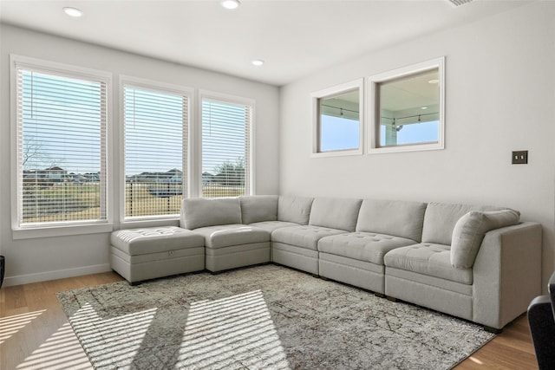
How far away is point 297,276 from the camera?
397 centimetres

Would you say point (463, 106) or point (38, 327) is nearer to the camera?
point (38, 327)

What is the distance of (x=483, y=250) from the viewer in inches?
101

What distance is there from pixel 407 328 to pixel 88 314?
249 cm

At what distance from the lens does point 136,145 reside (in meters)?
4.52

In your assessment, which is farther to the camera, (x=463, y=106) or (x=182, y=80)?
(x=182, y=80)

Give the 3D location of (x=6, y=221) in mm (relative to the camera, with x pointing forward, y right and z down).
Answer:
(3639, -2800, 376)

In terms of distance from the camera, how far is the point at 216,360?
210cm

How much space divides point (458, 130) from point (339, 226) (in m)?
1.71

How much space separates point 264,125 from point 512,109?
11.5 feet

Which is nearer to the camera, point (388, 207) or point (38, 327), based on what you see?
point (38, 327)

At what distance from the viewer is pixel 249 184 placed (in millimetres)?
5691

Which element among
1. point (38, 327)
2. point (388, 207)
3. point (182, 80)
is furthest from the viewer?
point (182, 80)

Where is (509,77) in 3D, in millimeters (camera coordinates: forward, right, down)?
(3320, 2187, -1014)

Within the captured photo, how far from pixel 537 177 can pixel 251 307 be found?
2.78 meters

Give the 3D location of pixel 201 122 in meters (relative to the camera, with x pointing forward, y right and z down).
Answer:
(5.09, -1.10, -0.90)

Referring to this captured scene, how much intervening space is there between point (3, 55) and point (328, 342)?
4.15 m

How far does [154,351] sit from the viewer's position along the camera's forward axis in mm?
2215

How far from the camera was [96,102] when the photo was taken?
422cm

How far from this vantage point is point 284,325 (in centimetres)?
262

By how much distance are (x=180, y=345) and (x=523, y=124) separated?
3433 mm

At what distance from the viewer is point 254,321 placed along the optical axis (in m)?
2.70

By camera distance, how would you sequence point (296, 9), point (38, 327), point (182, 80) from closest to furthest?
point (38, 327)
point (296, 9)
point (182, 80)
